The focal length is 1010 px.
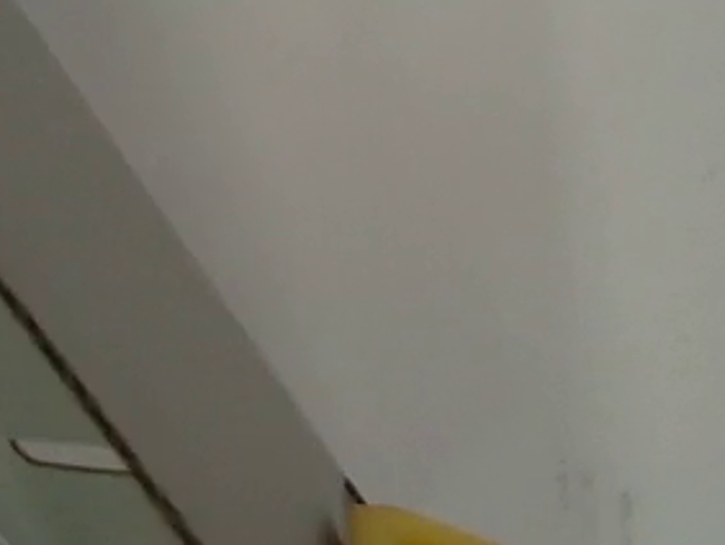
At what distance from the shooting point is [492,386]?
0.266 meters

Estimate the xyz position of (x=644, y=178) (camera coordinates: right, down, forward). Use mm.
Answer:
(83, -28, 300)

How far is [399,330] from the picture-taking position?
24.5 cm

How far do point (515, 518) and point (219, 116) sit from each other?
0.136 metres

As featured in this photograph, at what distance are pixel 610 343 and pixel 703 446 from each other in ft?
0.189

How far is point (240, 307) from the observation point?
0.216 metres

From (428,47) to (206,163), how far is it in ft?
0.226

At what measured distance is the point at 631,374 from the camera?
0.301 meters

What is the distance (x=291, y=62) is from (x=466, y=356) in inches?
3.48

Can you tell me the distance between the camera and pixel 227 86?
8.27 inches

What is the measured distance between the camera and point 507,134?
0.865ft

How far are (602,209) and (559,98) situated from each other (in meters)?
0.036

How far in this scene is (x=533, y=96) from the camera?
0.268 m

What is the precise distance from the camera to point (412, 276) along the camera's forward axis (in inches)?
9.69

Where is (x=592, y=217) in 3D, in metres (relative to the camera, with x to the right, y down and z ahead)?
(0.064, -0.016, 0.286)

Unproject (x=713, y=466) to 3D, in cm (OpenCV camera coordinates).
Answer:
(10.9, 6.0, 32.8)

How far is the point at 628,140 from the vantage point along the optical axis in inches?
11.57
